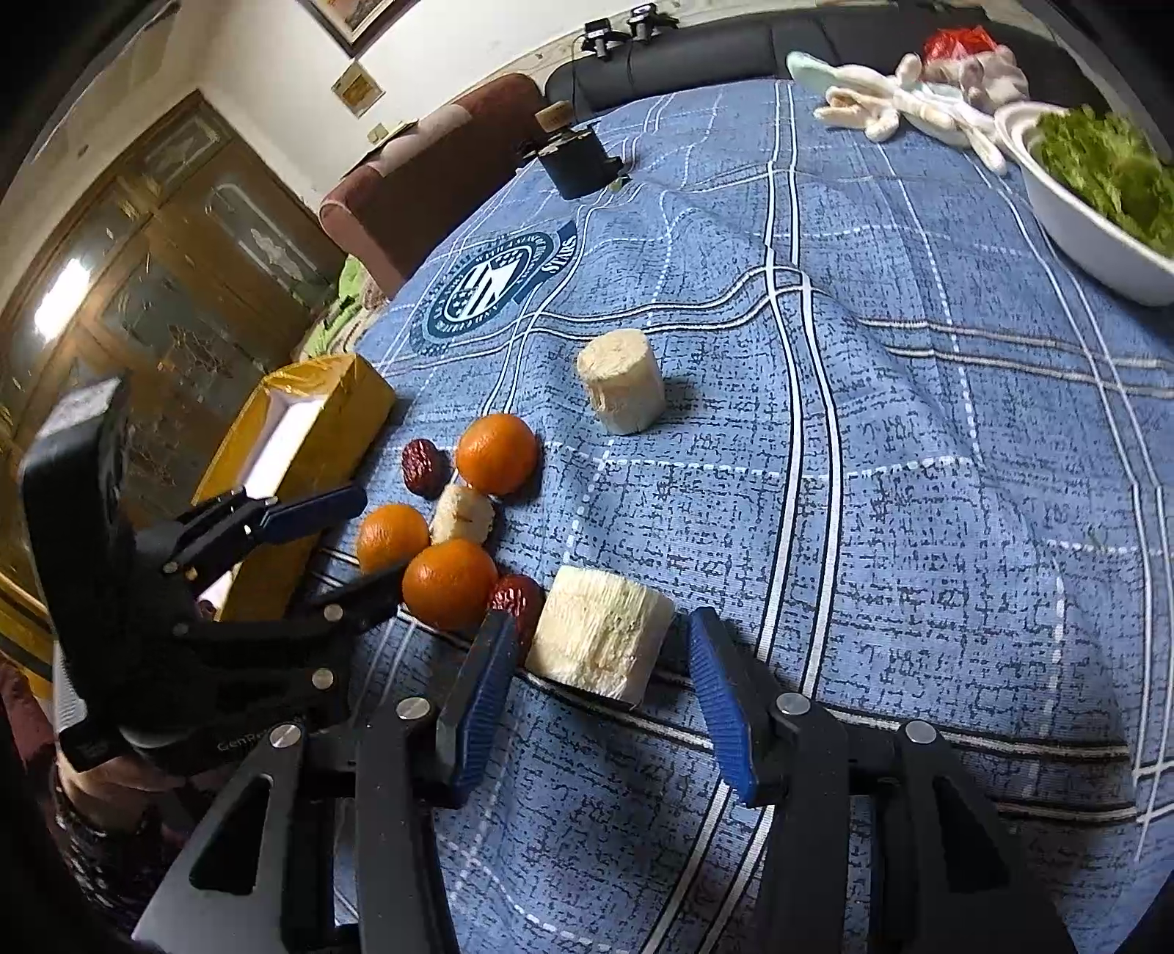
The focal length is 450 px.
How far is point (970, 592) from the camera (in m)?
0.08
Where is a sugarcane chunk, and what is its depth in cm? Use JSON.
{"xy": [600, 643], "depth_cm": 10.5}
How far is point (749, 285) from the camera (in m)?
0.16
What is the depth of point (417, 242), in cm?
111.1
